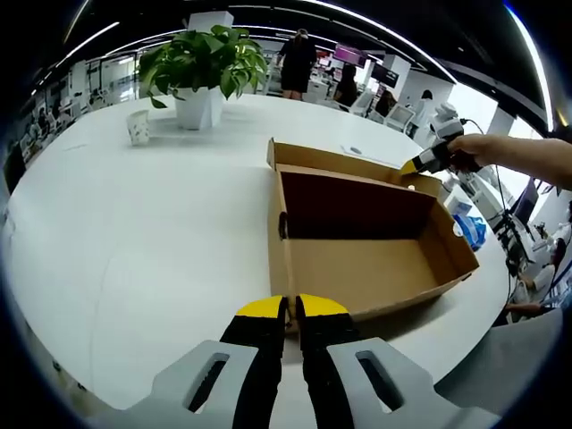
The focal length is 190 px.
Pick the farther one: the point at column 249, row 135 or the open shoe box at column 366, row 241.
point at column 249, row 135
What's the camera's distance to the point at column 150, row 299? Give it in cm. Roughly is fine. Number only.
15
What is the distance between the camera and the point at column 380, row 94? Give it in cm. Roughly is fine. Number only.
300
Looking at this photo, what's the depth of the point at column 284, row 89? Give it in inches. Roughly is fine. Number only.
93
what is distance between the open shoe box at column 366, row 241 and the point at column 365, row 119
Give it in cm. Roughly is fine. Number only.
99
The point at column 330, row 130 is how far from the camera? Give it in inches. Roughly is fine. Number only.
25
